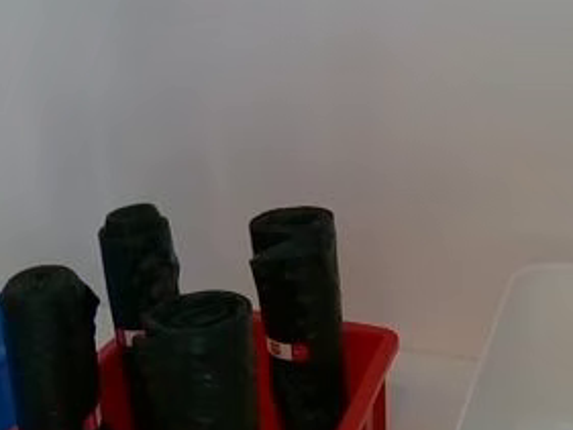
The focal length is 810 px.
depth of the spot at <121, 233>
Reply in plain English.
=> The spot at <121, 233> sits about 18.2 inches away.
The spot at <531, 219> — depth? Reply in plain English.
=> 21.6 inches, roughly.
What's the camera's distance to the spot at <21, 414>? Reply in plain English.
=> Approximately 15.5 inches.
